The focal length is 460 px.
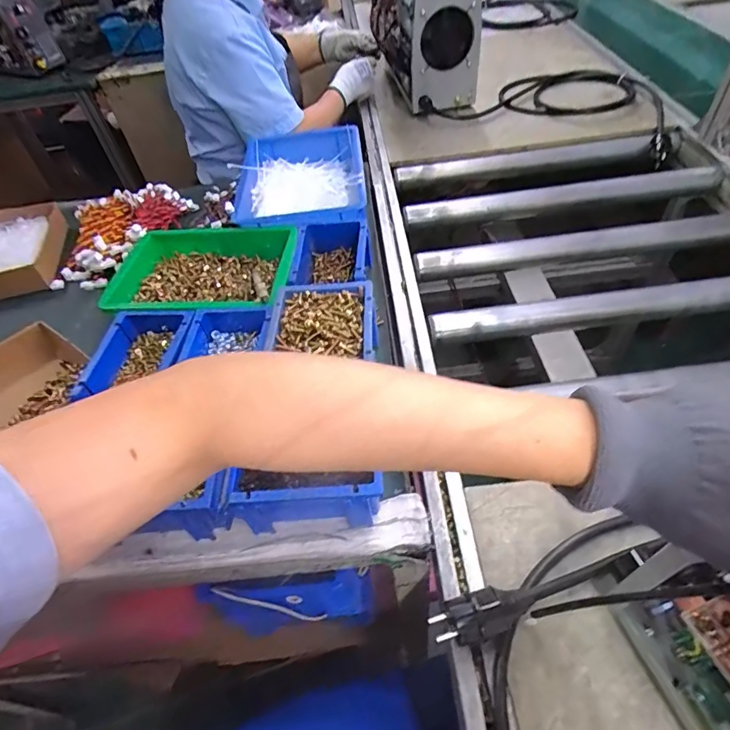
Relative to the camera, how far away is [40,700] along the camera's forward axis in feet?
3.000

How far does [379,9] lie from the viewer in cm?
109.1

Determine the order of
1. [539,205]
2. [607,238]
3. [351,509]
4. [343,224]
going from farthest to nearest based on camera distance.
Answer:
[539,205] > [607,238] > [343,224] > [351,509]

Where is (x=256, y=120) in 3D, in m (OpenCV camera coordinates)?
(-0.234, -0.527, 0.998)

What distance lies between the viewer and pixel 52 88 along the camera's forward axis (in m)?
1.587

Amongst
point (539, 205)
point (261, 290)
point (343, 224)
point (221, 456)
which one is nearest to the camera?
point (221, 456)

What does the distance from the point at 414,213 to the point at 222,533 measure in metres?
0.654

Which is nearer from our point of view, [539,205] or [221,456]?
[221,456]

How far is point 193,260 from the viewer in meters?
0.710

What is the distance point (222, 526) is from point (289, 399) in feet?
0.911

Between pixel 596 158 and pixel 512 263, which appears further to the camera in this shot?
pixel 596 158

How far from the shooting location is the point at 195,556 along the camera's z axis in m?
0.445

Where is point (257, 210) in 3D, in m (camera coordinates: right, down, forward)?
(-0.178, -0.255, 0.767)

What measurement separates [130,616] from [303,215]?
70.4cm

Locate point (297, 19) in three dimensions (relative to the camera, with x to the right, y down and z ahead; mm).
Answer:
(-237, -1223, 1638)

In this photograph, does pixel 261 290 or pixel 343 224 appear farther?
pixel 343 224

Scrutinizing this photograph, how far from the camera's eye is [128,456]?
8.18 inches

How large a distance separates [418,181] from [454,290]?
26.7 cm

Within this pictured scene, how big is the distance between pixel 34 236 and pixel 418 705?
0.962 m

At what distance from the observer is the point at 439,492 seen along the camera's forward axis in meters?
0.497

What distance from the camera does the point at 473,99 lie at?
3.481ft

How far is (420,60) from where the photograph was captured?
1.009 metres

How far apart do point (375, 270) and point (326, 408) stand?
496mm
